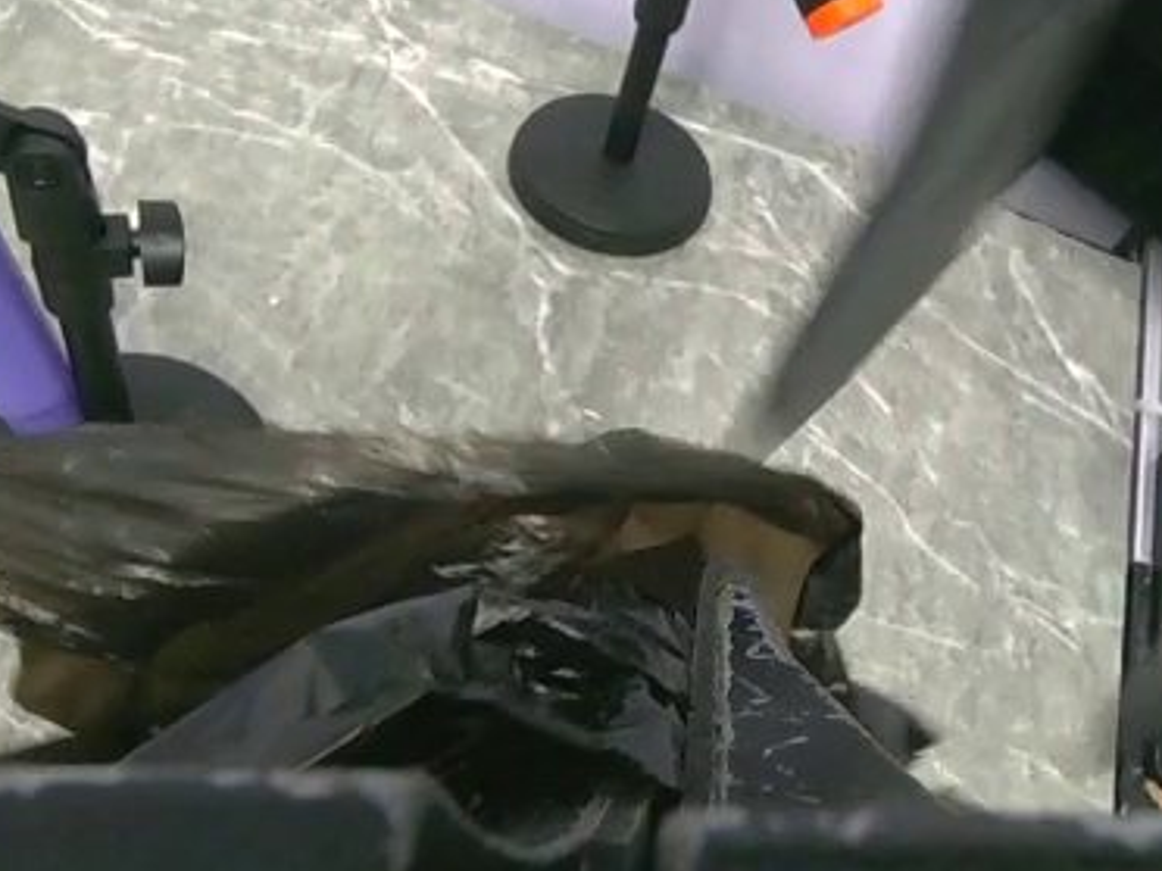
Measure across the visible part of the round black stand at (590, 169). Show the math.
Actual size ≈ 10.8 cm
Edges: (512, 145), (706, 206)
Size in the image = √((706 − 512)² + (206 − 145)²) = 203 px
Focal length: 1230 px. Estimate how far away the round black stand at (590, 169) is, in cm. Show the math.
Distance = focal length × actual size / size in the image = 1230 × 10.8 / 203 = 65.4 cm
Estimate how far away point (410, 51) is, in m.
0.679
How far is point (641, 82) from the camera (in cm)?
61.4
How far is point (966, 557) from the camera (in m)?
0.596
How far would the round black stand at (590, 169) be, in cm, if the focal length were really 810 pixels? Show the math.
Distance = focal length × actual size / size in the image = 810 × 10.8 / 203 = 43.1 cm
